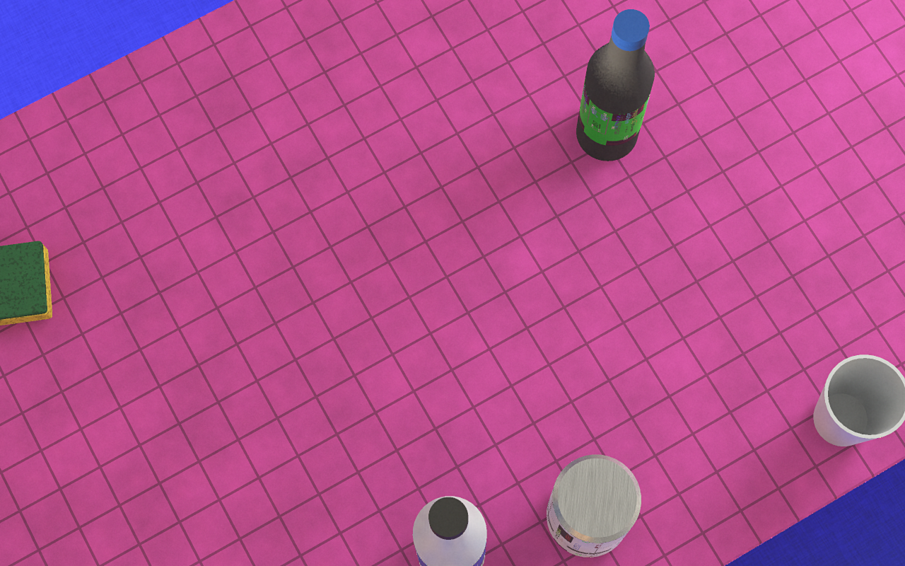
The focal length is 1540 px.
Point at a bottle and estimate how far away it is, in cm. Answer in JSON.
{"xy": [616, 90], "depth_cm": 133.9}
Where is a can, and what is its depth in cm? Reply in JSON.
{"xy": [593, 505], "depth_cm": 128.0}
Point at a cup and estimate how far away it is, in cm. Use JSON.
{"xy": [860, 401], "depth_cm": 140.9}
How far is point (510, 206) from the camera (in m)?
1.472
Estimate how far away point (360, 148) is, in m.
1.490
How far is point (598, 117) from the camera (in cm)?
139.5
